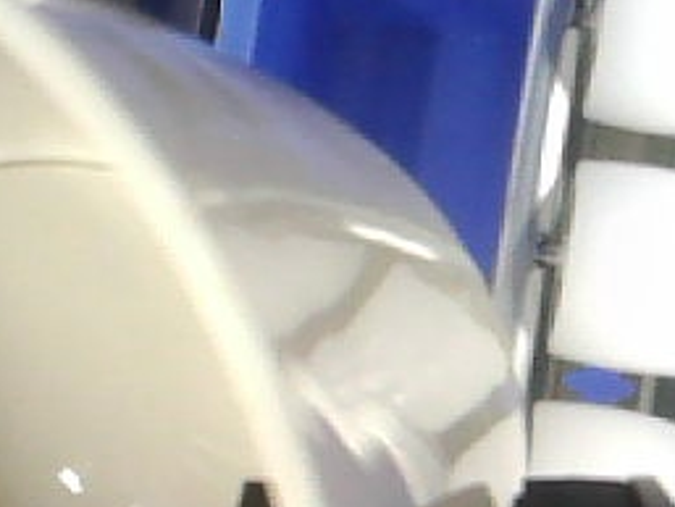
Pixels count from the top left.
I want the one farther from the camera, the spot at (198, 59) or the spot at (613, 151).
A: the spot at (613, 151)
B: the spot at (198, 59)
A
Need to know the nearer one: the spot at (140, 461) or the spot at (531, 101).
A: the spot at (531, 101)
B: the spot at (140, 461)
B
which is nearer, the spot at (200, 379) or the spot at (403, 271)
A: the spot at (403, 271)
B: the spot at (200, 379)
A
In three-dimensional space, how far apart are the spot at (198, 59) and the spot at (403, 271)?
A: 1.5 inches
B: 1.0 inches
B
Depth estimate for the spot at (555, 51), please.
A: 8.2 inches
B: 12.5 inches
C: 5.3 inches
A
